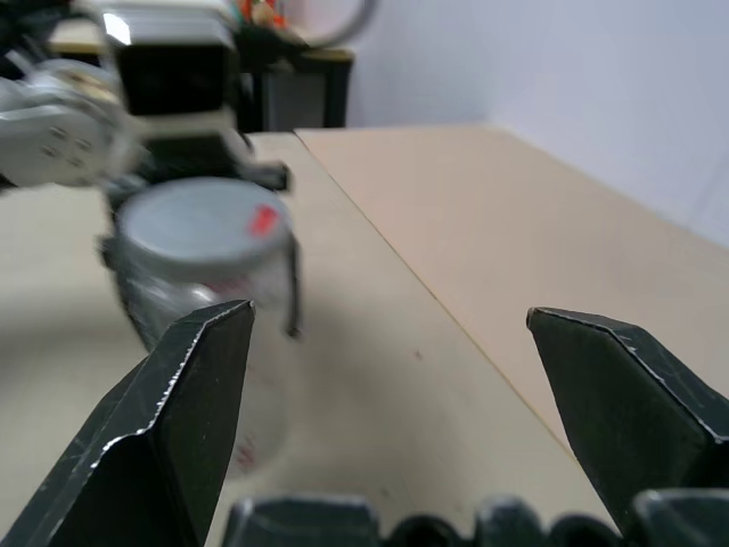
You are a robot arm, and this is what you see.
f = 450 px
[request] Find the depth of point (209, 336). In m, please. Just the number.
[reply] 0.074
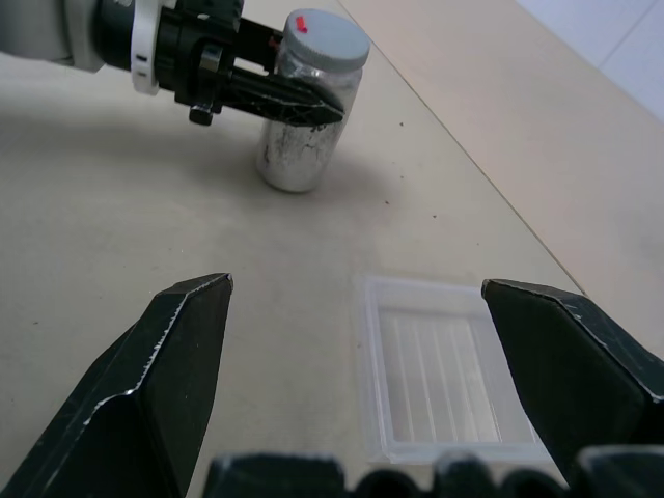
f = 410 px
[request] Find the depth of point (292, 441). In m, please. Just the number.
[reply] 0.199
